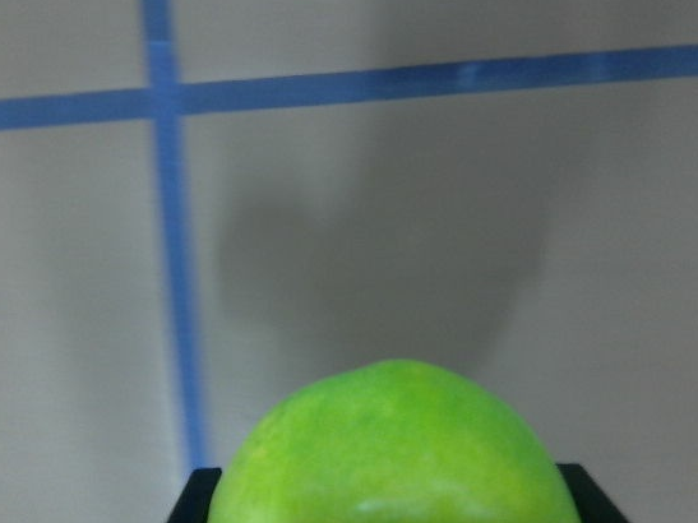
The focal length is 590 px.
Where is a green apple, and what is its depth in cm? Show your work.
Position in the image: (392, 467)
Edges: (227, 467), (555, 467)
Size in pixels = 555 - 227 = 328 px
Real size: about 7.2 cm
Depth = focal length * real size / size in pixels = 590 * 7.2 / 328 = 13.0 cm
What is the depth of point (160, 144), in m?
0.209
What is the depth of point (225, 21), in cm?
19.9
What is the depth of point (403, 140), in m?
0.211
